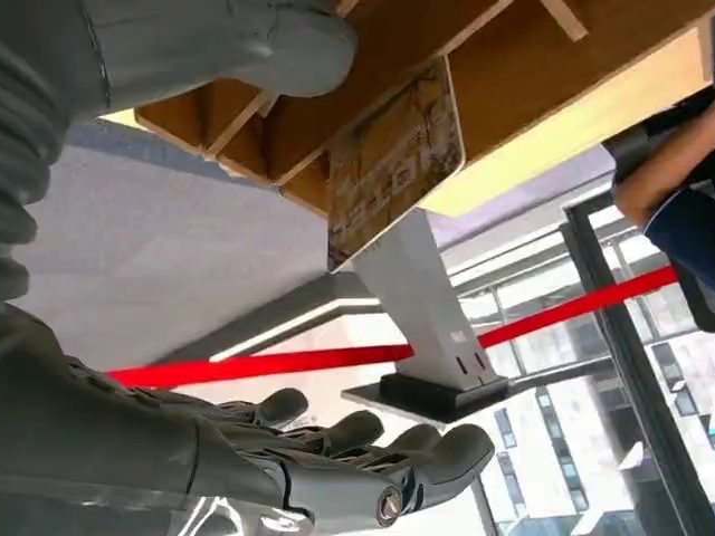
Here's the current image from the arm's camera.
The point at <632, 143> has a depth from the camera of 0.77 metres.
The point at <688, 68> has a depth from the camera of 0.42 metres.
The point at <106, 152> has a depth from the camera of 1.70 metres.
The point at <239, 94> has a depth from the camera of 0.15 metres.
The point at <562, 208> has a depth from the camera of 3.10 metres.
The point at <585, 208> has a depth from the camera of 3.19 metres.
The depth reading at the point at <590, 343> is 3.21 metres.
